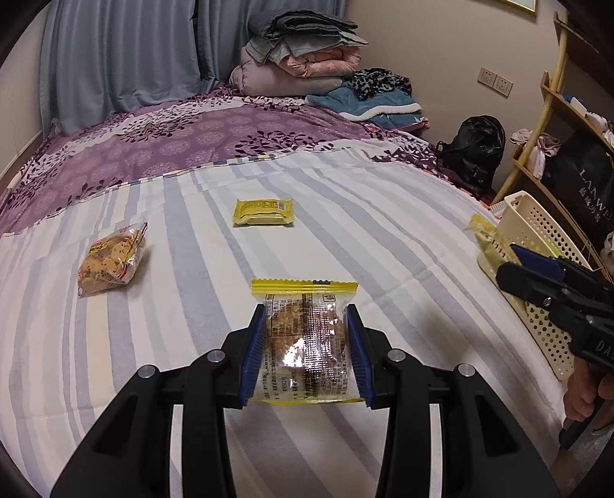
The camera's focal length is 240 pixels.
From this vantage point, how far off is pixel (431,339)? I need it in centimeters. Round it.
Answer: roughly 20 centimetres
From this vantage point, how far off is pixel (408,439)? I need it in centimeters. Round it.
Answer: roughly 4 centimetres
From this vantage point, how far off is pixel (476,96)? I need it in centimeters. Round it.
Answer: roughly 73 centimetres
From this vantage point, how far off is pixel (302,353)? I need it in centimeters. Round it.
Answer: roughly 9 centimetres
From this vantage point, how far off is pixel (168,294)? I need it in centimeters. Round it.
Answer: roughly 20 centimetres
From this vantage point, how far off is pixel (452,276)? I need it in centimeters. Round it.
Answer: roughly 26 centimetres
